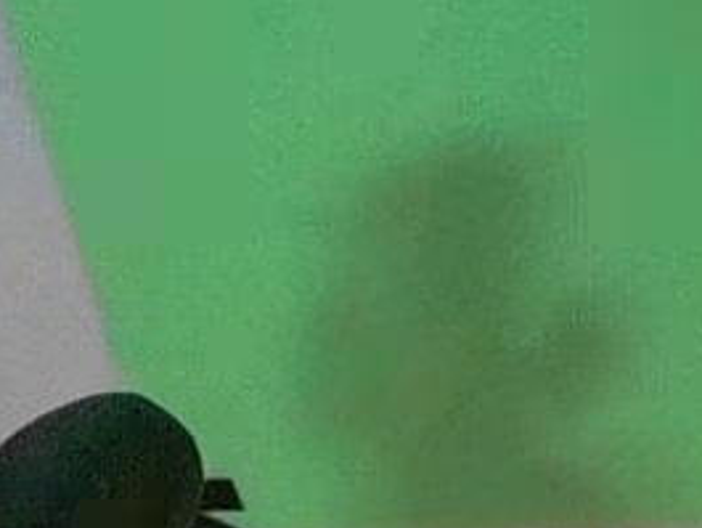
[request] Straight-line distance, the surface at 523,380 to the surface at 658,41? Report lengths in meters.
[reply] 0.119 m.
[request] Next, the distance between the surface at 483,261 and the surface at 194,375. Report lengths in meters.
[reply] 0.106 m.
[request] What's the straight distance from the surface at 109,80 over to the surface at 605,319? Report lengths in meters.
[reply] 0.163 m.
